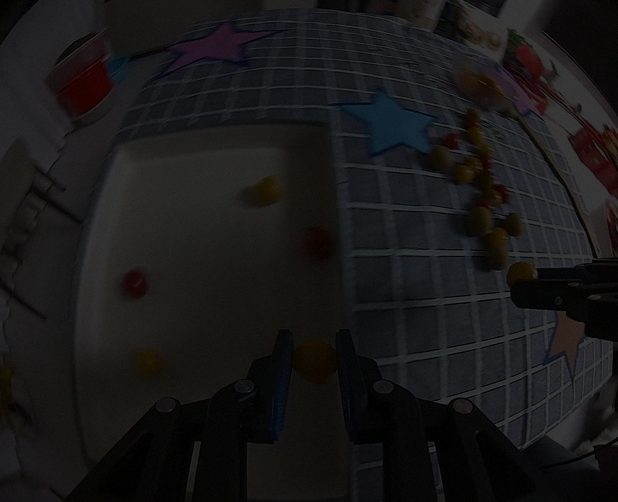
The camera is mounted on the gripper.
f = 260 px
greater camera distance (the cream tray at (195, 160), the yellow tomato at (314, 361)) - the cream tray
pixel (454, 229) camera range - 8.3 inches
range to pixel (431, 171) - 9.1 inches
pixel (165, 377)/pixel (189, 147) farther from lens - pixel (189, 147)
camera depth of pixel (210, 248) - 7.3 inches
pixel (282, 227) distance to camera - 7.7 inches
